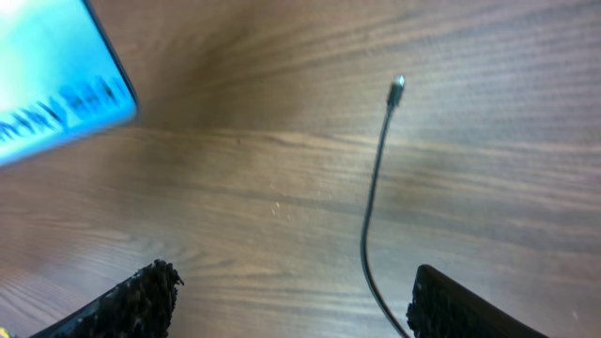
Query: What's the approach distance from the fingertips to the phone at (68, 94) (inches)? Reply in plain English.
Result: The phone at (68, 94) lies ahead of the gripper tips, along the gripper axis, by 2.4 inches.
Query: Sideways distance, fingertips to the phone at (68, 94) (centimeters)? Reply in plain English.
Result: The arm's lateral step to align the jaws with the phone at (68, 94) is 10.0 centimeters to the left.
